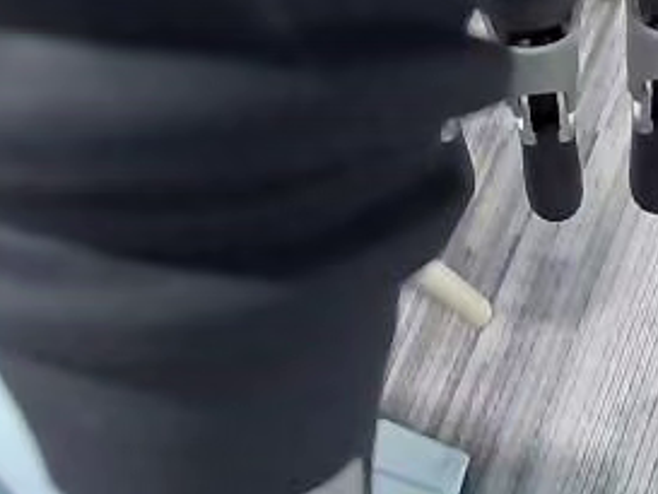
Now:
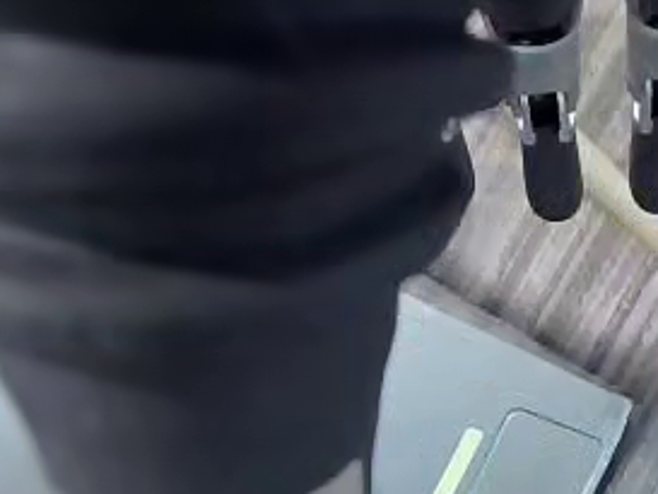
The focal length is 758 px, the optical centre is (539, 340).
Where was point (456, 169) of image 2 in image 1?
on the gripper
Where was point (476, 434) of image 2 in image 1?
out of view
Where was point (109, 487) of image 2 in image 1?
on the gripper
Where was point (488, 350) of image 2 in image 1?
hidden
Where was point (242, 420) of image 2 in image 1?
on the gripper
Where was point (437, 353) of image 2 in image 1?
hidden
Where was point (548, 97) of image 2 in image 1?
on the gripper
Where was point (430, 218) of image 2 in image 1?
on the gripper
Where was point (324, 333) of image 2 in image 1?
on the gripper
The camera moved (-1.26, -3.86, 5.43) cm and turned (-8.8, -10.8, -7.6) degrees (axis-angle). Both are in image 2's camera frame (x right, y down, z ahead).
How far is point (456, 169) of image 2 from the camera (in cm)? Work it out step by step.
Same point in image 1: it moves with the camera, so can't triangulate
Depth by eye: about 6.6 cm
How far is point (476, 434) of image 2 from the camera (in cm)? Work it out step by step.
Same point in image 1: out of view, so can't triangulate
Depth by eye: about 36.7 cm
